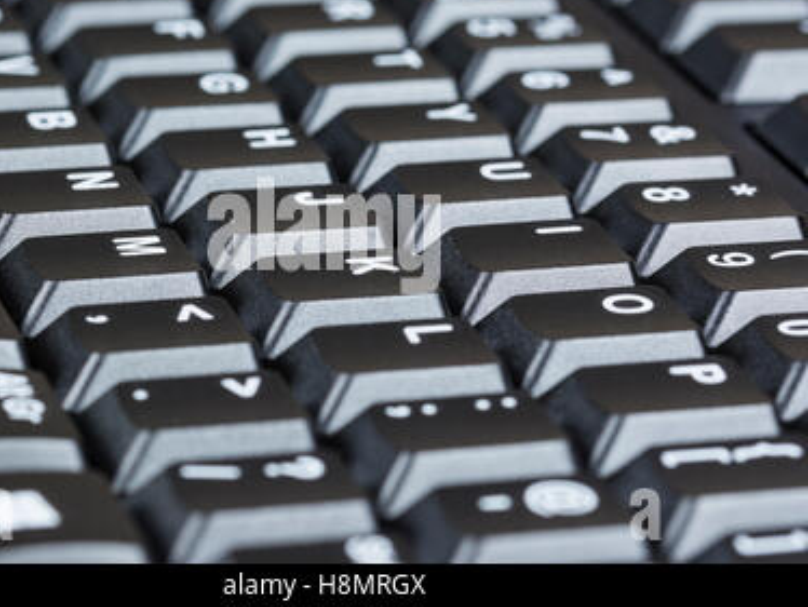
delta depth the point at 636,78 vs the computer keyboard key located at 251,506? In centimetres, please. 5.7
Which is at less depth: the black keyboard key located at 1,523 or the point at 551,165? black keyboard key located at 1,523
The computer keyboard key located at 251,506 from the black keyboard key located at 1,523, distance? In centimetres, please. 1.6
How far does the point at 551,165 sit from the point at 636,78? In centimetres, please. 1.6
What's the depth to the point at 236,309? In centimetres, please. 22.3
